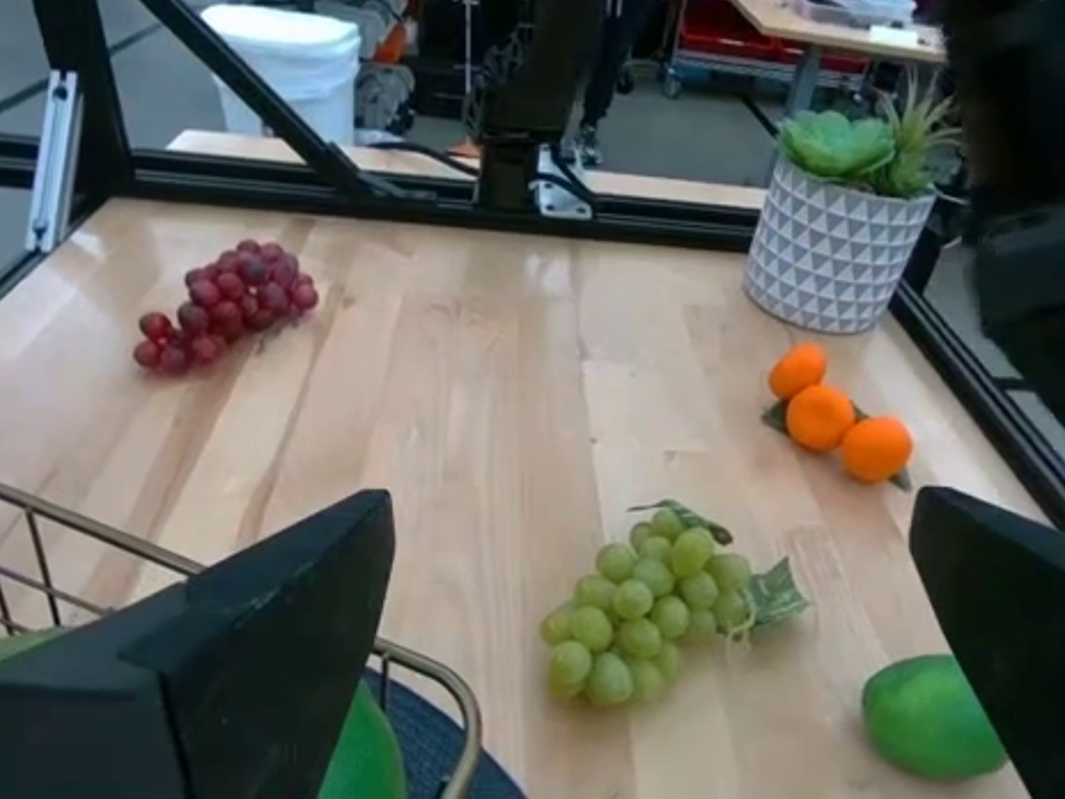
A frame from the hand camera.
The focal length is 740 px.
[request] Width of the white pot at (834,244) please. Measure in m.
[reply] 0.123 m
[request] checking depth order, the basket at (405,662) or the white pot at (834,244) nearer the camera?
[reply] the basket
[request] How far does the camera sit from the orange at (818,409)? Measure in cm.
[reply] 49.3 cm
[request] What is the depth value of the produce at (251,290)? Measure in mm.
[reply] 515 mm
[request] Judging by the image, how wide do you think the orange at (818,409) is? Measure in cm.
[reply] 4.0 cm
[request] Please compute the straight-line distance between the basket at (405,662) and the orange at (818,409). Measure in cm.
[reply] 35.9 cm
